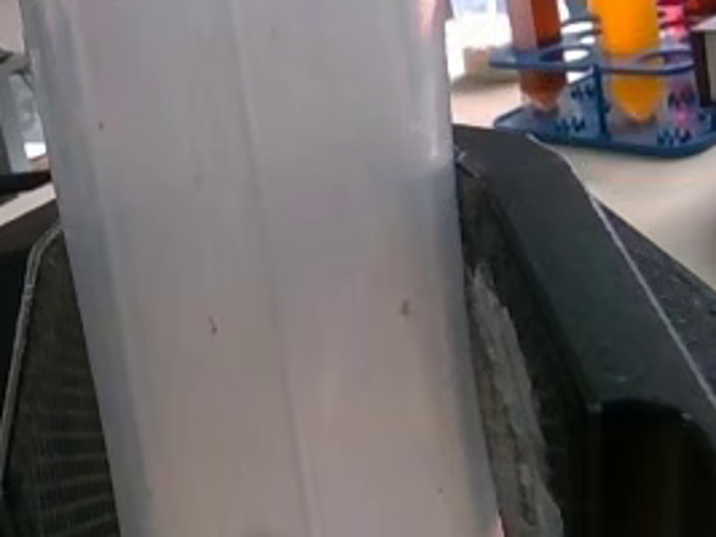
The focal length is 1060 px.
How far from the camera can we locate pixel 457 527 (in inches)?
3.48

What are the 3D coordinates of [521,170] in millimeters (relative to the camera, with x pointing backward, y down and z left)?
(-85, -8, -12)

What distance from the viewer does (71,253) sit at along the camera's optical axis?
0.271 feet

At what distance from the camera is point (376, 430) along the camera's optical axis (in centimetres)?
8.2

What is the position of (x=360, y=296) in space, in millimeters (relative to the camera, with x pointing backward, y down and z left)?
(-79, 2, 0)

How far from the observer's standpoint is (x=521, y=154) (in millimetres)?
88

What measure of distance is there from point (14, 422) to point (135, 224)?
1.8 cm

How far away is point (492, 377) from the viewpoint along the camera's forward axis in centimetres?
8.6

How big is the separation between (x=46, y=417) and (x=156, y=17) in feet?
0.096

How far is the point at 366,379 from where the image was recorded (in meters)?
0.081

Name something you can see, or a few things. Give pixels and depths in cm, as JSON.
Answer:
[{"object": "barrel", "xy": [266, 320], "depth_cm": 7.8}]

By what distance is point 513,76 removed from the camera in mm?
726

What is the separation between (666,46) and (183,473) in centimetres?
55.9

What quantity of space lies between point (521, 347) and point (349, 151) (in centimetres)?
1.8

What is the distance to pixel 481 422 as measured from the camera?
88 mm
